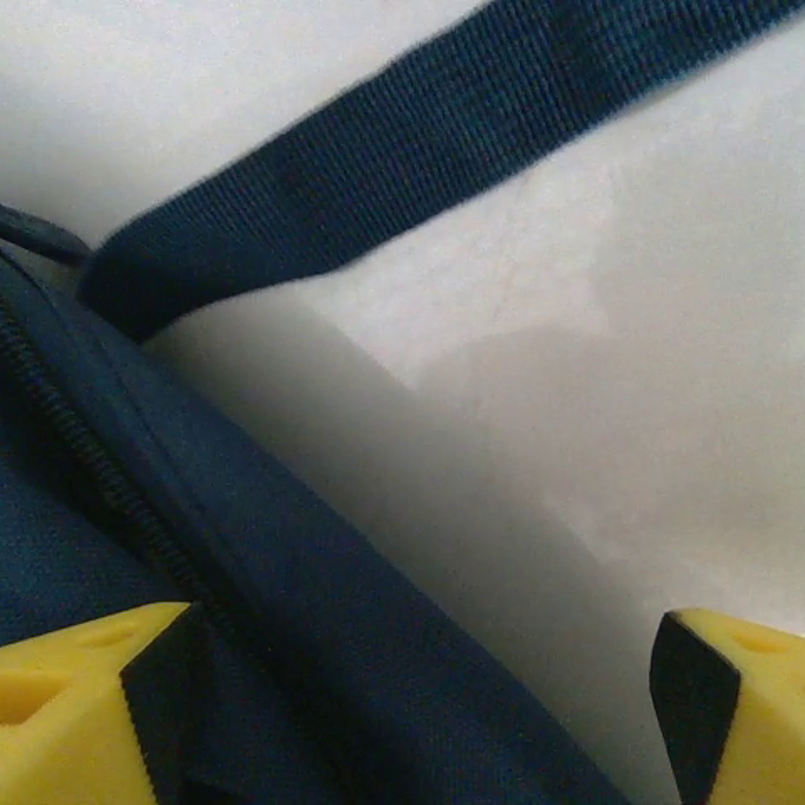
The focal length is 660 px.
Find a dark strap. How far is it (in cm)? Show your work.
Pixel: (467, 109)
Edges: (397, 63), (473, 195)
Span in pixels = sqrt((473 - 397)**2 + (195 - 63)**2) = 152 px
Actual span ~ 2.5 cm
Depth = focal length * actual span / span in pixels = 660 * 2.5 / 152 = 10.9 cm
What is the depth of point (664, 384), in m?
0.10
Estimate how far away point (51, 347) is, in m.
0.10
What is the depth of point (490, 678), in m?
0.11
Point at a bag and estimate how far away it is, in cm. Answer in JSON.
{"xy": [67, 487], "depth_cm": 10.2}
